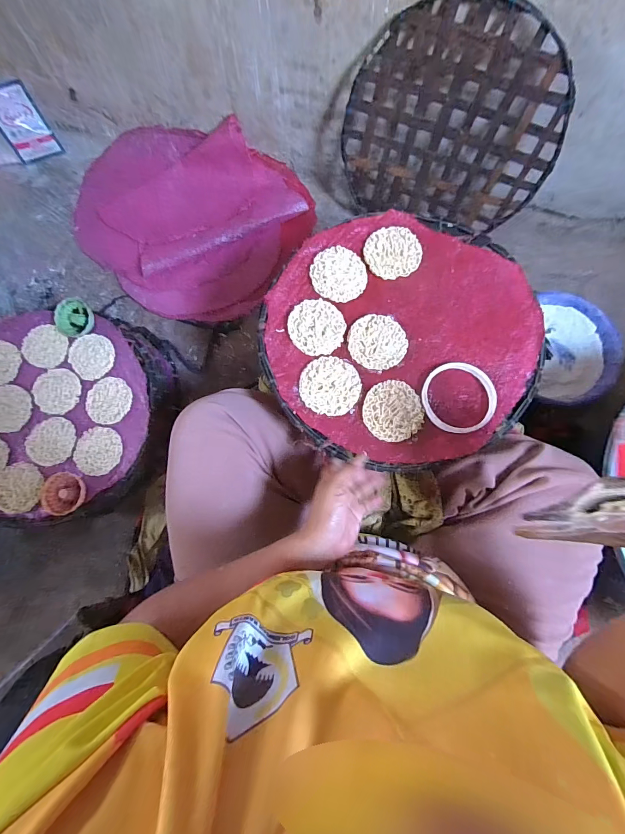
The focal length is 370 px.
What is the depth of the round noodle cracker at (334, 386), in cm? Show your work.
Edges: (298, 386), (362, 386)
Real span ≈ 8.0 cm
Span in the image = 362 − 298 = 64 px
Distance = focal length × real span ÷ span in the image = 370 × 8.0 ÷ 64 = 46.2 cm
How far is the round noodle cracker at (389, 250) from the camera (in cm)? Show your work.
Edges: (362, 253), (422, 253)
Real span ≈ 8.4 cm
Span in the image = 422 − 362 = 60 px
Distance = focal length × real span ÷ span in the image = 370 × 8.4 ÷ 60 = 51.8 cm
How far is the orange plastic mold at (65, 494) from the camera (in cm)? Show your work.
Edges: (39, 494), (86, 494)
Real span ≈ 7.0 cm
Span in the image = 86 − 39 = 47 px
Distance = focal length × real span ÷ span in the image = 370 × 7.0 ÷ 47 = 55.1 cm
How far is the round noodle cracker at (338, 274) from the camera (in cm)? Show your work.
Edges: (309, 275), (367, 275)
Real span ≈ 8.1 cm
Span in the image = 367 − 309 = 58 px
Distance = focal length × real span ÷ span in the image = 370 × 8.1 ÷ 58 = 51.7 cm
